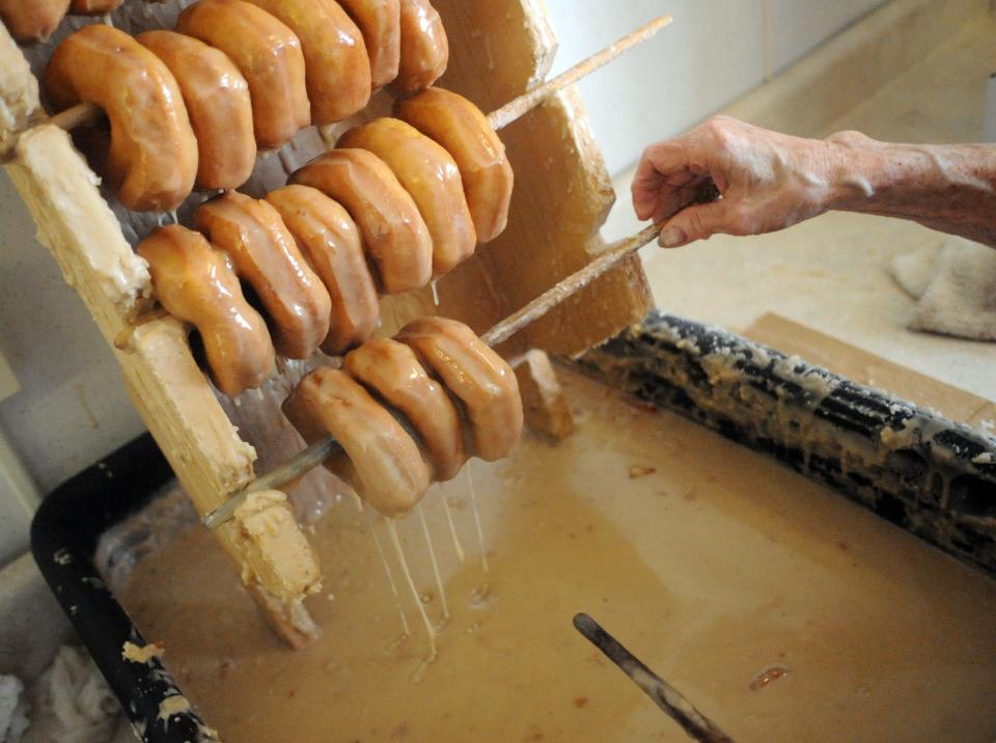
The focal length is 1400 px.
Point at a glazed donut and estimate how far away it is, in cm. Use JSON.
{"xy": [134, 128], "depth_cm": 66.3}
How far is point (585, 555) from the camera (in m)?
0.88
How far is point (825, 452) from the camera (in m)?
0.86
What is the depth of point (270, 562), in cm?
71.0
